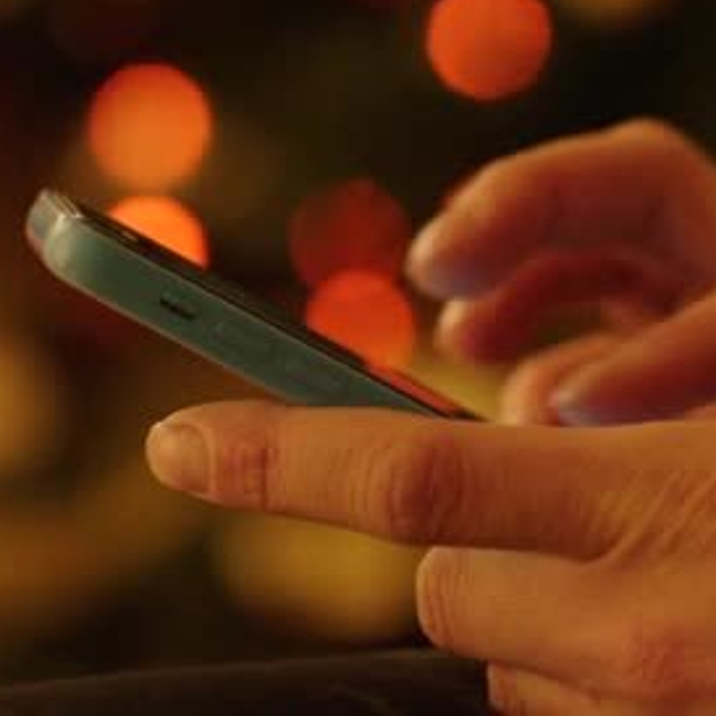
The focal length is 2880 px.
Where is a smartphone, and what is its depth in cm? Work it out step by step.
Position in the image: (211, 316)
Endpoints: (27, 221), (473, 415)
Apparent size = √((473 − 27)² + (415 − 221)²) = 486 px
Actual size ≈ 8.0 cm
Depth = focal length × actual size ÷ apparent size = 2880 × 8.0 ÷ 486 = 47.4 cm
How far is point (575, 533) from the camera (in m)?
0.448
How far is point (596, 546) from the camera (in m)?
0.450
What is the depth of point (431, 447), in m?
0.443
